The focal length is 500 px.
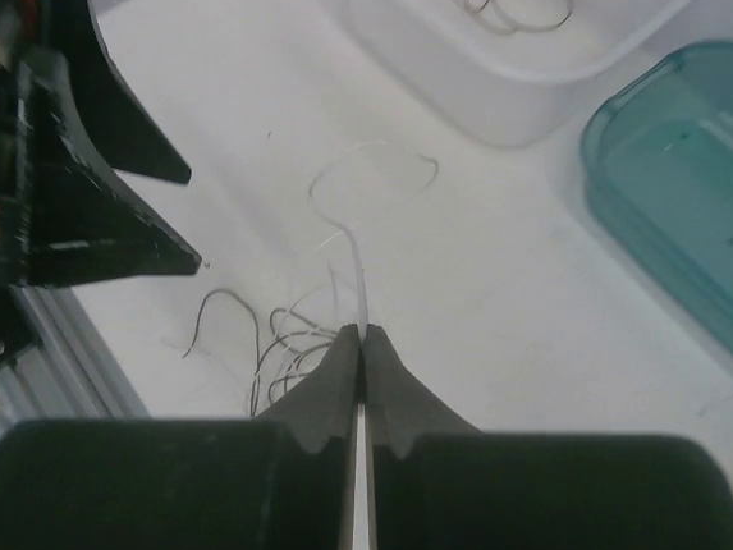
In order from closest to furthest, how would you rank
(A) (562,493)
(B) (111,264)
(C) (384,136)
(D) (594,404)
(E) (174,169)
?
(A) (562,493)
(B) (111,264)
(E) (174,169)
(D) (594,404)
(C) (384,136)

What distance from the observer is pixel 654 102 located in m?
0.541

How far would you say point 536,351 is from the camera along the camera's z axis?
48.9cm

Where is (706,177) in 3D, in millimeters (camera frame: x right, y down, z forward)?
(379, -109, 555)

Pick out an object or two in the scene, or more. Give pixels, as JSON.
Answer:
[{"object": "thin white cable", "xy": [357, 260]}]

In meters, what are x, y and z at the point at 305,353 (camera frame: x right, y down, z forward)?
(-0.060, 0.077, 0.489)

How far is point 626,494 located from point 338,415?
0.187 feet

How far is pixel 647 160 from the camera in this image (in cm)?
56.4

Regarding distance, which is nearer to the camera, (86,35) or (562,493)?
(562,493)

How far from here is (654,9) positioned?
1.682ft

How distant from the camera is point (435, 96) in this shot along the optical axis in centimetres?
56.5

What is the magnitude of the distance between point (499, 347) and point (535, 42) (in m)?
0.387

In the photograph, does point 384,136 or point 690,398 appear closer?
point 690,398

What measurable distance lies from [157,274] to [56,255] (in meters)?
0.045

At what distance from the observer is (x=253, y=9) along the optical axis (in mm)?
647

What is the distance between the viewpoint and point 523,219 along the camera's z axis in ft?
1.767

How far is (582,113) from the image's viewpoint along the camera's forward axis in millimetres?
573

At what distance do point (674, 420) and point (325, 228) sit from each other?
15.34 inches
